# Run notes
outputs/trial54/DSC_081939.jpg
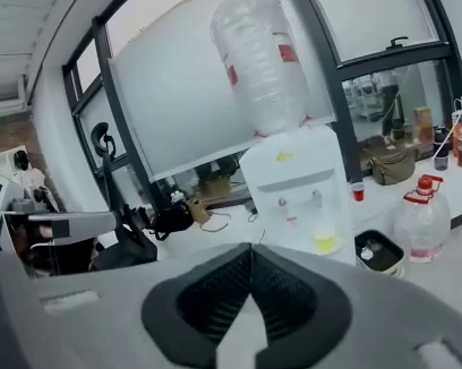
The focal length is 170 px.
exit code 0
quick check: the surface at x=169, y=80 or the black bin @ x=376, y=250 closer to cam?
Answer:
The black bin @ x=376, y=250.
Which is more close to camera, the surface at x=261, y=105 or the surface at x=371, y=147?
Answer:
The surface at x=261, y=105.
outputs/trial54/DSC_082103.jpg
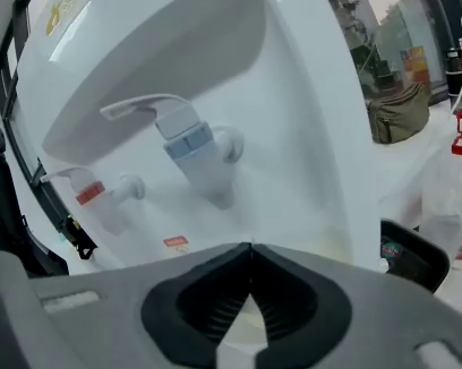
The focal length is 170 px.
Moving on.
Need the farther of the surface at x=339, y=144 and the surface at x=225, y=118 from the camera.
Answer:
The surface at x=225, y=118.
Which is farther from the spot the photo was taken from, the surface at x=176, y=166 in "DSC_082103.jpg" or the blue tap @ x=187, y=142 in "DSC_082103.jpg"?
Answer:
The surface at x=176, y=166 in "DSC_082103.jpg".
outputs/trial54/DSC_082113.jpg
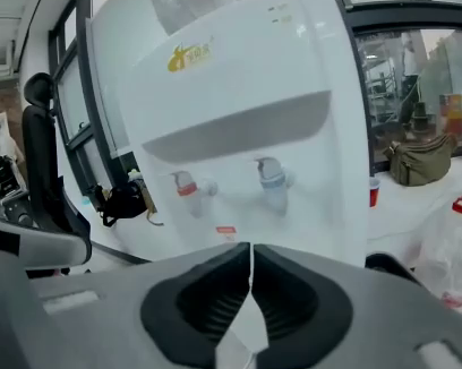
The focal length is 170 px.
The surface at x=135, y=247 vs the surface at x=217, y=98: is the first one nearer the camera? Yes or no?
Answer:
No.
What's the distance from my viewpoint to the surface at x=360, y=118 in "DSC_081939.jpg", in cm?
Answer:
87.8 centimeters.
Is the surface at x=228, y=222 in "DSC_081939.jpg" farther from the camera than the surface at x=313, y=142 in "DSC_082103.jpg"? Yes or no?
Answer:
Yes.
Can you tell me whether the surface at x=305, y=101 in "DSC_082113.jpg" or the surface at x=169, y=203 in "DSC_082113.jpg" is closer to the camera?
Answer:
The surface at x=305, y=101 in "DSC_082113.jpg".
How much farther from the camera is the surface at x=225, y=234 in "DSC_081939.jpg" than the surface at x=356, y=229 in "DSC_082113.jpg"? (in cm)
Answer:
91.8 centimeters.
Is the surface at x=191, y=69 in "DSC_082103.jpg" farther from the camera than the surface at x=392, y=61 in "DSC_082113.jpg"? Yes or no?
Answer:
No.
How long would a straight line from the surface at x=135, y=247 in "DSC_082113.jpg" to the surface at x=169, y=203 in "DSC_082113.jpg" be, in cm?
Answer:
72.3 centimeters.
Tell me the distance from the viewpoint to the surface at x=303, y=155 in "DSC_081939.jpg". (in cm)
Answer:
44.7 centimeters.
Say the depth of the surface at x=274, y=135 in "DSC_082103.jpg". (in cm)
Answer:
11.0 centimeters.
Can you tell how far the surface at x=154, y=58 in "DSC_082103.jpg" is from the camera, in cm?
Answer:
8.3 centimeters.
